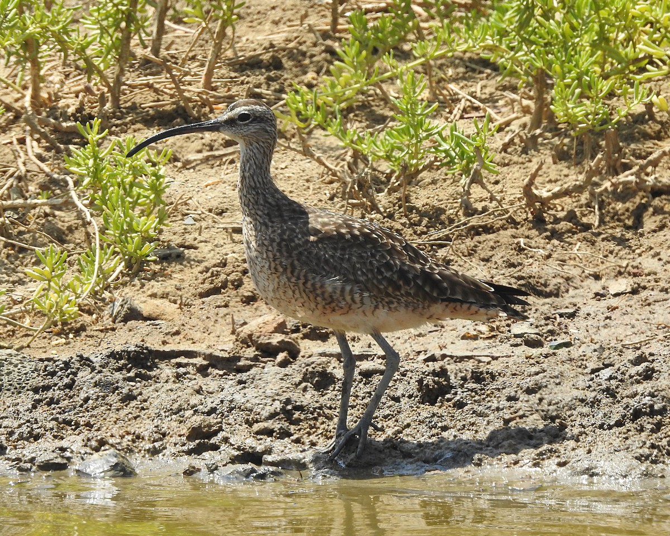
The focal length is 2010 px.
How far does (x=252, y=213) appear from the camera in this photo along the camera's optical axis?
14.1 m

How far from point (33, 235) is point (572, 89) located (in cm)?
494

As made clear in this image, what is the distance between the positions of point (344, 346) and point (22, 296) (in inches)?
133

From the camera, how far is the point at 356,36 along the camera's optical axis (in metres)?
19.3

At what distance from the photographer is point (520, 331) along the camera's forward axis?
15312 millimetres

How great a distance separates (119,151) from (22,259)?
152 centimetres

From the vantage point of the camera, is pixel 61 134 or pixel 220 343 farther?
pixel 61 134

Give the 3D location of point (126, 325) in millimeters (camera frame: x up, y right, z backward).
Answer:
(-457, -1649, -15930)

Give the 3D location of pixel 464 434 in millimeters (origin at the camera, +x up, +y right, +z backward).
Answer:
(-1094, 852, -13273)

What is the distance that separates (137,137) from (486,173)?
3.60 m

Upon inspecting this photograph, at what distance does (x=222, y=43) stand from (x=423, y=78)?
8.10 feet

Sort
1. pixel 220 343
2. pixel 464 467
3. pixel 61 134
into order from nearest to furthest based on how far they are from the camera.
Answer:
pixel 464 467 < pixel 220 343 < pixel 61 134

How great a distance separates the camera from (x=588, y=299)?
16.2 metres

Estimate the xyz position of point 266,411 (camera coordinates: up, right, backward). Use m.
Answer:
(-0.97, -0.47, -13.65)

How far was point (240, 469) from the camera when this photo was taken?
12914mm

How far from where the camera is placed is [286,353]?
48.8 feet

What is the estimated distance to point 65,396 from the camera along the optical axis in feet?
46.5

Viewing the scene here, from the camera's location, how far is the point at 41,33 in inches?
734

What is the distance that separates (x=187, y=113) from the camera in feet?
68.1

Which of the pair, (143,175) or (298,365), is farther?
(143,175)

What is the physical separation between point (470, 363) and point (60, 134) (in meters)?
7.28

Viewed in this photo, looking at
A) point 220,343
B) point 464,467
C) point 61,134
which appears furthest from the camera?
point 61,134
